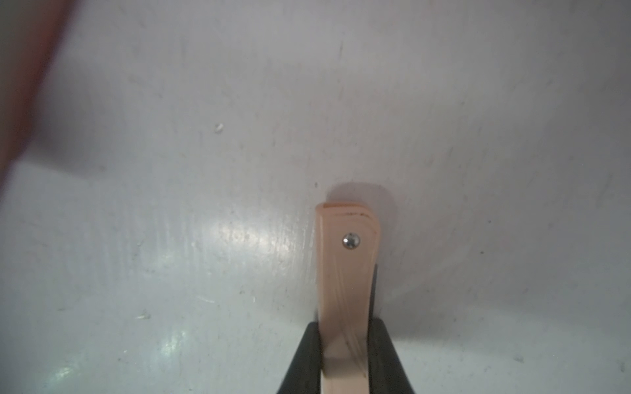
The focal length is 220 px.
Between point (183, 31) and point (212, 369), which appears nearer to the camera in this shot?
point (183, 31)

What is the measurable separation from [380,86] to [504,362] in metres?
0.123

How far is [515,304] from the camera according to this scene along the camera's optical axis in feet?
0.292

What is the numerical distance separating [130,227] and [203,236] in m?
0.029

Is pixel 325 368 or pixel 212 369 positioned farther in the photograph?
pixel 212 369

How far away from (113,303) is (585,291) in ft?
0.643

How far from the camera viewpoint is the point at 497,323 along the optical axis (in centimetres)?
9.2

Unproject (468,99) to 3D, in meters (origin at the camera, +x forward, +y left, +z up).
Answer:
(0.068, -0.045, 0.030)

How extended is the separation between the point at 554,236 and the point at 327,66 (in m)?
0.097

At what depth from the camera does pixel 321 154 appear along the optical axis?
0.074m

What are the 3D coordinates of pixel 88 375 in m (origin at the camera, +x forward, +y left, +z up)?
(0.115, 0.122, -0.084)

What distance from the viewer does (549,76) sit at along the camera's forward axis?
0.065 meters

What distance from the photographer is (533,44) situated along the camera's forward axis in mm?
63

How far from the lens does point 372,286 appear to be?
0.283ft

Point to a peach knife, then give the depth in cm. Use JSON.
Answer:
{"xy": [345, 266], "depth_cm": 7.3}

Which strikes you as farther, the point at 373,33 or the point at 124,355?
the point at 124,355

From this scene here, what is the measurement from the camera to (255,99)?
0.230ft

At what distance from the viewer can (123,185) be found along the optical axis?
0.081 meters
